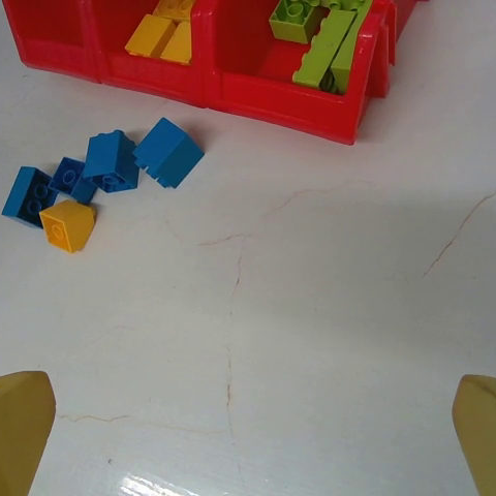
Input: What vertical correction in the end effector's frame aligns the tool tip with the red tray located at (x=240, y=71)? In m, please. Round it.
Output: The up/down move of the end effector in its own frame that lines it up with the red tray located at (x=240, y=71) is 0.05 meters up.
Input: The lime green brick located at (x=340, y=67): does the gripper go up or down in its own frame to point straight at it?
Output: You'd move up.
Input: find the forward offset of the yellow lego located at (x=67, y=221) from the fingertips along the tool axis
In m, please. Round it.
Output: Roughly 0.23 meters ahead of the tips.
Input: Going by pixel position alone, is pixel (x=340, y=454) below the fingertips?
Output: Yep.
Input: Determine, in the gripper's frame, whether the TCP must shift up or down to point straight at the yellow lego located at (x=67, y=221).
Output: It's down.
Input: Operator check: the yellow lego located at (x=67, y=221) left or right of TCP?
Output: I'm going with left.
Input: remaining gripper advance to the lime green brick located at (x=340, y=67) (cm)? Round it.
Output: Close to 23 centimeters.
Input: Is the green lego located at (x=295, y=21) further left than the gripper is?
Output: Nope.
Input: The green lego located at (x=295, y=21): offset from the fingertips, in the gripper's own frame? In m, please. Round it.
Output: It's 0.03 meters right, 0.09 meters up and 0.29 meters forward in the gripper's frame.
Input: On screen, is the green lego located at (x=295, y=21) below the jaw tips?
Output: Nope.
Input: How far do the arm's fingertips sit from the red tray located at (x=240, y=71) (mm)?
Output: 277 millimeters away.
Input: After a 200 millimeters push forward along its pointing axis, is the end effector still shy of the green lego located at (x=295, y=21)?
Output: Yep.
